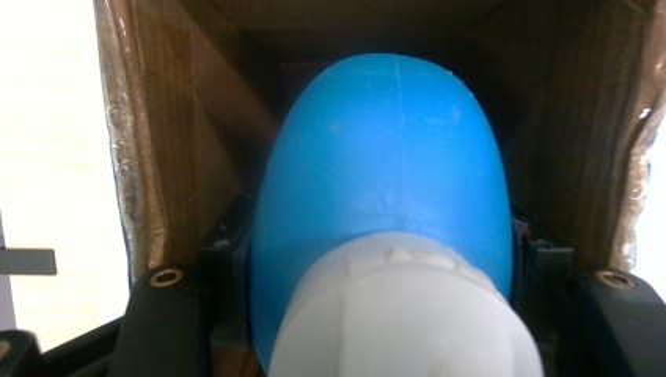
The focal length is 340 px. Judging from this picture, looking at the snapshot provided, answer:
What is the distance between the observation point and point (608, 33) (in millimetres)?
73

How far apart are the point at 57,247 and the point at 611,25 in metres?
0.341

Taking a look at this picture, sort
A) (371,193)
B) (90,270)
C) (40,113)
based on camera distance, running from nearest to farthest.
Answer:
(371,193) < (40,113) < (90,270)

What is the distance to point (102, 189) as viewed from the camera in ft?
0.821

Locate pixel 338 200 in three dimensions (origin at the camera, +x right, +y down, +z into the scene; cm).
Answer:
(0.1, 0.2, 6.8)

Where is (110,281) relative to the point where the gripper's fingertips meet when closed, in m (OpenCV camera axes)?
(-0.183, 0.065, 0.150)

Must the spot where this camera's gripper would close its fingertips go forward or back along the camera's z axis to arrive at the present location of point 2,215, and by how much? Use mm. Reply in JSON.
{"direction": "forward", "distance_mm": 145}

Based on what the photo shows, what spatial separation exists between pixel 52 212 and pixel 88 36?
0.133 meters

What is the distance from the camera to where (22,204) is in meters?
0.256

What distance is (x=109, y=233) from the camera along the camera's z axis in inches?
10.09

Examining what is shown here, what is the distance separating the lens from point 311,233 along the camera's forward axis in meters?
0.069

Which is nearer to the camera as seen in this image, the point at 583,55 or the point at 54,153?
the point at 583,55

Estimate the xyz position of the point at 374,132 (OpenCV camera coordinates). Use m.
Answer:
(0.008, -0.012, 0.070)

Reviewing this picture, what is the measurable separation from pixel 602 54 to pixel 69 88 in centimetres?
29.8

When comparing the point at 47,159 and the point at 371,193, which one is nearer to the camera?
the point at 371,193

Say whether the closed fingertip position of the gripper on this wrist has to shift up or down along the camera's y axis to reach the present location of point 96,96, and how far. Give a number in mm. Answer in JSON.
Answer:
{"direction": "up", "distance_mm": 72}

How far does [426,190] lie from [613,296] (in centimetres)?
3.8

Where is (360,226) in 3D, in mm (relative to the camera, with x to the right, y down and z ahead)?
(5, 7, 67)

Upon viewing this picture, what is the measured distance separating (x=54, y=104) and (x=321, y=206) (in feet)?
0.882

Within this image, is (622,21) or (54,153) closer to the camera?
(622,21)

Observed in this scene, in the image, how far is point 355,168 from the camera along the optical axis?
6.9 cm

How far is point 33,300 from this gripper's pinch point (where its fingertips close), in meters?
0.304

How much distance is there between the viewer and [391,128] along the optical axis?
70 millimetres

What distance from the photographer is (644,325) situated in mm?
55

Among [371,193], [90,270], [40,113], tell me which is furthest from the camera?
[90,270]

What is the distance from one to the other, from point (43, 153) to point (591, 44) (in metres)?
0.321

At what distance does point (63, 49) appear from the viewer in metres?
0.234
